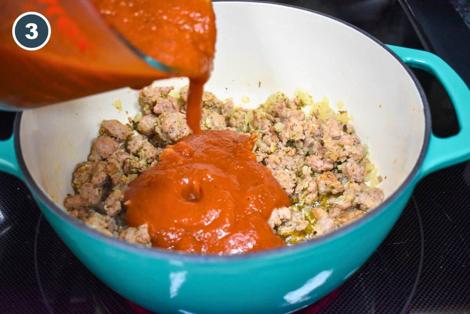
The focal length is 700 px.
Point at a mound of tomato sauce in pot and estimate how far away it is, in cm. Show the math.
Location: (207, 196)
Edge pixels: (124, 196), (287, 196)
Size in the image = 287 - 124 = 163 px
True size ≈ 10.5 cm
Depth = focal length · true size / size in the image = 700 · 10.5 / 163 = 45.1 cm
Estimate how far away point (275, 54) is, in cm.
54.8
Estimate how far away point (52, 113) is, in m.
0.467
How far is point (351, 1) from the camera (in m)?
0.628
